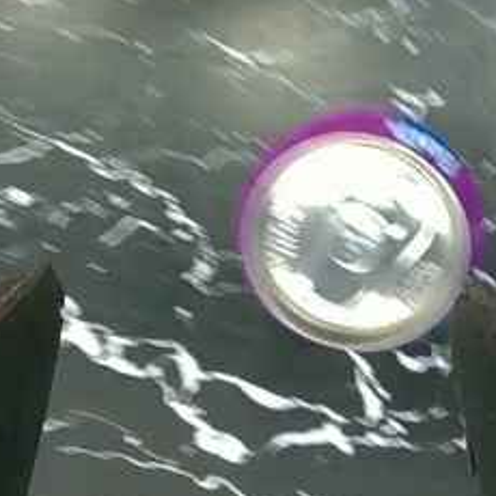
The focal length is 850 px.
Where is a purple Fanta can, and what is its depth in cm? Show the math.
Location: (359, 214)
Opposite edges: (306, 334), (413, 120)
Size in pixels = sqrt((413 - 306)**2 + (334 - 120)**2) = 239 px
True size ~ 5.9 cm
Depth = focal length * true size / size in pixels = 850 * 5.9 / 239 = 21.0 cm
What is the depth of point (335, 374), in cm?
33.4
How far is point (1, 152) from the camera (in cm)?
34.2
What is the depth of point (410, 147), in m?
0.206
